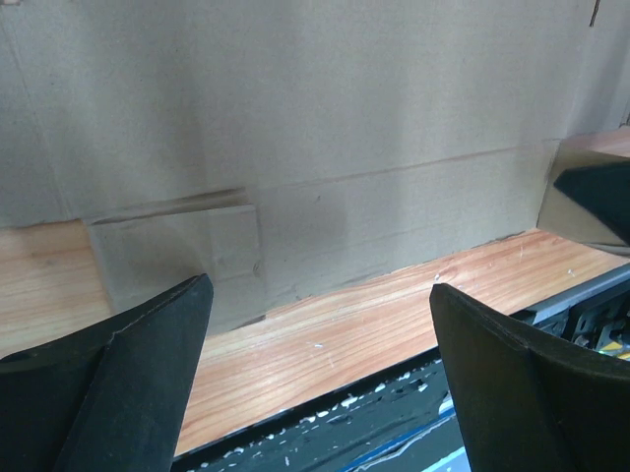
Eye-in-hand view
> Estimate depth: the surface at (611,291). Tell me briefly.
From the lens, the surface at (611,291) is about 355 millimeters away.
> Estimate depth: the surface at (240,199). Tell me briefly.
From the lens, the surface at (240,199) is about 150 millimeters away.
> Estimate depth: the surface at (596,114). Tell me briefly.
From the lens, the surface at (596,114) is about 241 millimeters away.
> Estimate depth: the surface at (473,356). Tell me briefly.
From the lens, the surface at (473,356) is about 107 millimeters away.
